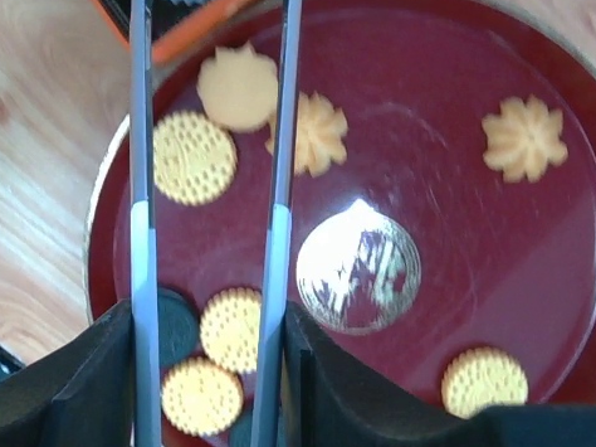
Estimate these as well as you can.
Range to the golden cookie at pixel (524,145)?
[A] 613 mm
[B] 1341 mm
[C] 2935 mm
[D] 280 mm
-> D
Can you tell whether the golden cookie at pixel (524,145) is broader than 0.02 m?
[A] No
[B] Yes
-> B
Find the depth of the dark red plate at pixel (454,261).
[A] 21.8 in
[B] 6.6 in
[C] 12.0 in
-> C
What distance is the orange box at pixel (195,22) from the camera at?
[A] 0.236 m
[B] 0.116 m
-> A
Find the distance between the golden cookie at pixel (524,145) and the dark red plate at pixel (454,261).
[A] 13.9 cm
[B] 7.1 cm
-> B
